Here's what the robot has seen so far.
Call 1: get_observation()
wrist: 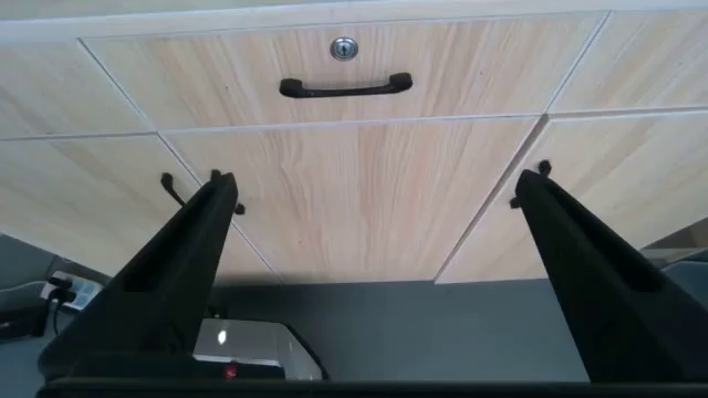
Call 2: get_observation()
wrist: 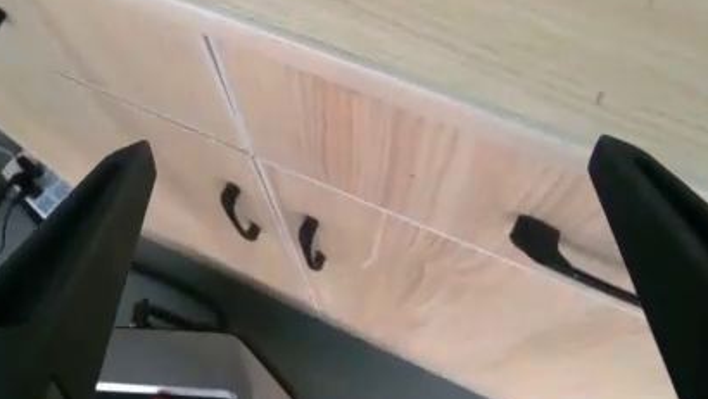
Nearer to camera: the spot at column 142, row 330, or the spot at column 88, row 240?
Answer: The spot at column 88, row 240.
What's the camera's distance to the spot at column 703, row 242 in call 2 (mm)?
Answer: 93 mm.
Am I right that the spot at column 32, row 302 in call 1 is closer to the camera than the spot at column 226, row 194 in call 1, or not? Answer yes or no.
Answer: No.
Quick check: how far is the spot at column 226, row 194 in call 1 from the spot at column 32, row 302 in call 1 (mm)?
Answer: 1227 mm.
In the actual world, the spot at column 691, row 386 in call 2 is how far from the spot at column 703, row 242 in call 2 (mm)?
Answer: 23 mm.
